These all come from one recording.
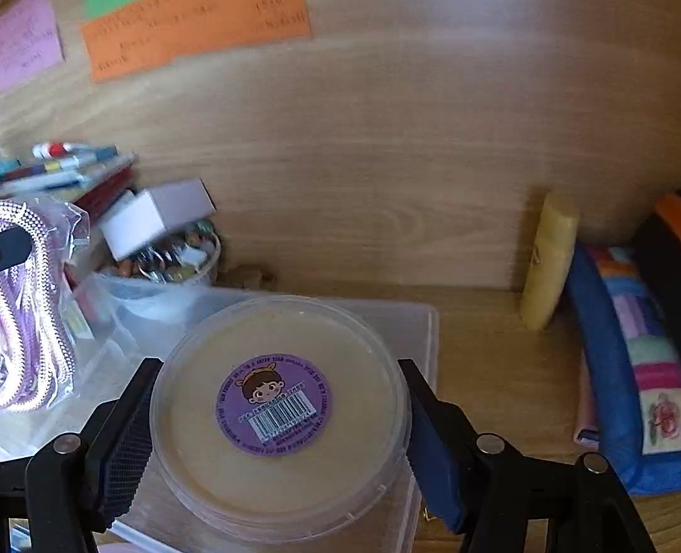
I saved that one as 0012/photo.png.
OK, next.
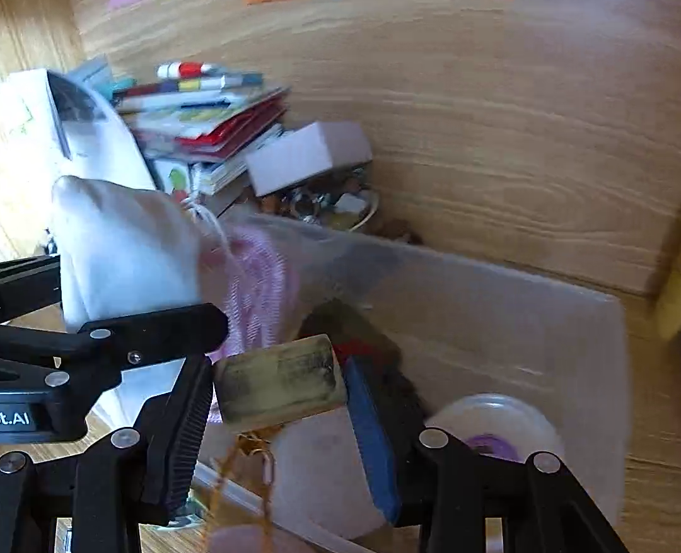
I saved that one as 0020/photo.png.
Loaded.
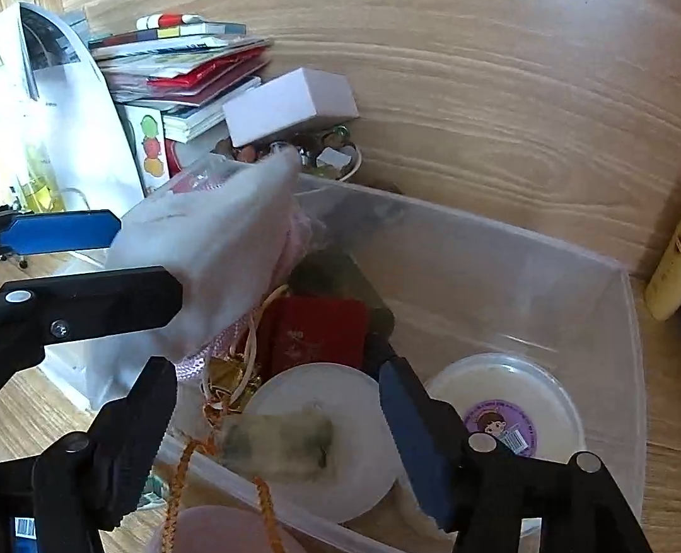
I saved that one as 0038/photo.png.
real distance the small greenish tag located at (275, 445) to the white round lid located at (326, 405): 2.4 centimeters
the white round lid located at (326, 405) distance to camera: 13.7 centimeters
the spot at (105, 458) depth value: 6.1 centimeters
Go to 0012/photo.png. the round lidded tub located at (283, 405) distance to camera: 9.3 centimeters
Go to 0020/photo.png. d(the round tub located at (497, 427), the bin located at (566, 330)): 9.6 centimeters
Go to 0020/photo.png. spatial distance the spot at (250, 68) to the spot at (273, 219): 16.4 centimeters
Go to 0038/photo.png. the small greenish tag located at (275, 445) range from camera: 12.9 centimeters
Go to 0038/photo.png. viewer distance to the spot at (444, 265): 21.4 centimeters
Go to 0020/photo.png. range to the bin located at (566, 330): 20.2 centimeters
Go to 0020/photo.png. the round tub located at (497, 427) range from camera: 14.3 centimeters
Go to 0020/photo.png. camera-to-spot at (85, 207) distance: 10.3 centimeters
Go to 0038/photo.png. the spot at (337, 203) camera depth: 21.6 centimeters
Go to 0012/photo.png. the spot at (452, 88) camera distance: 24.1 centimeters
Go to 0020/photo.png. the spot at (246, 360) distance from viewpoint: 11.4 centimeters
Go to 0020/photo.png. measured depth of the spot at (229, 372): 11.1 centimeters
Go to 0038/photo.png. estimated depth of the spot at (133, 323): 10.0 centimeters
